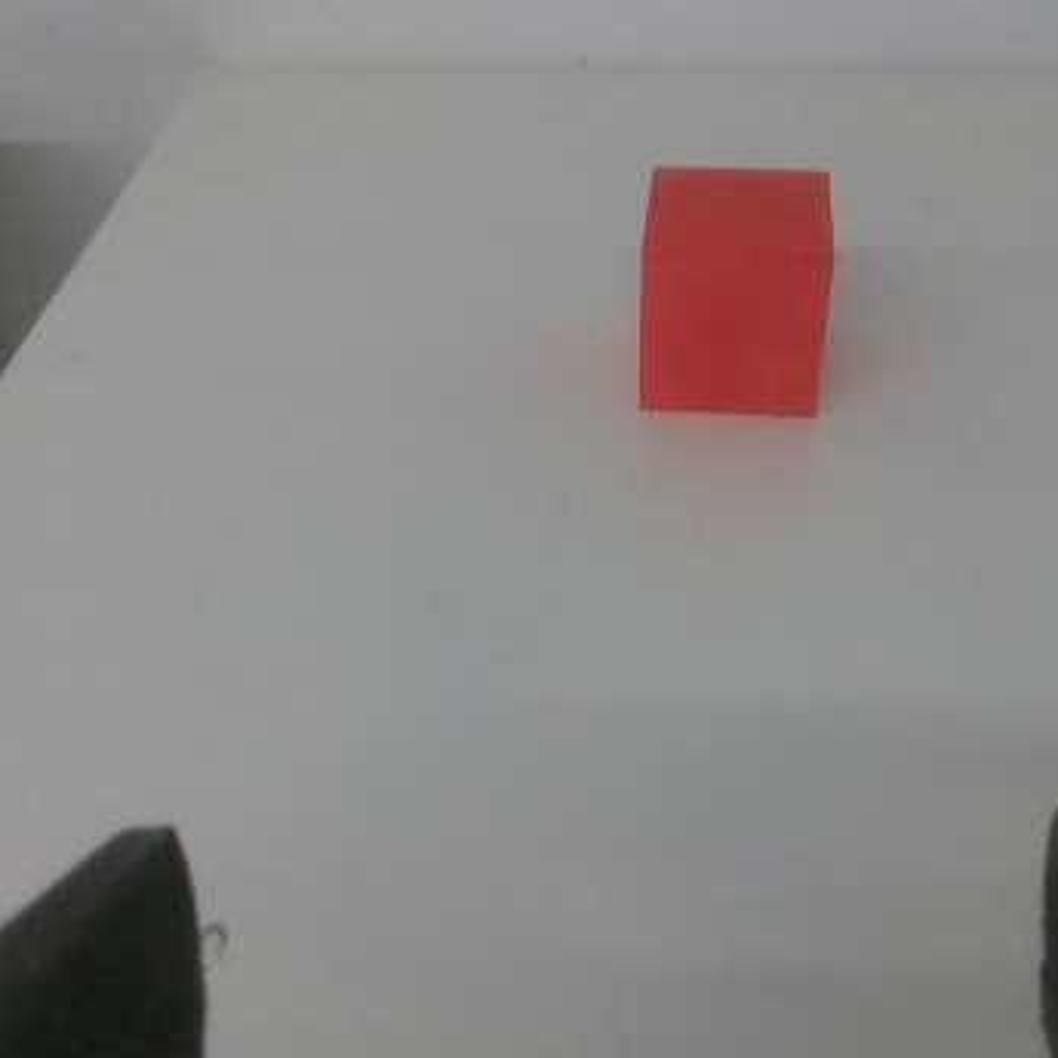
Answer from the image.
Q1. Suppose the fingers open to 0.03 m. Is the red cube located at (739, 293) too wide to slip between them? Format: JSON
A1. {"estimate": true}

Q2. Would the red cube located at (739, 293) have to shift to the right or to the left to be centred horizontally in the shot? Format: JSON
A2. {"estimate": "left"}

